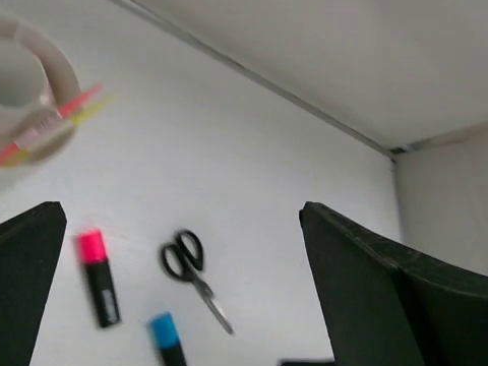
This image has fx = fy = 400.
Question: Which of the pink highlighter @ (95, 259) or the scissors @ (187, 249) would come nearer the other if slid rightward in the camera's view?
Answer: The pink highlighter

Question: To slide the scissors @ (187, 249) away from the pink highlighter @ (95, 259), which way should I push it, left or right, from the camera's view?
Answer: Right

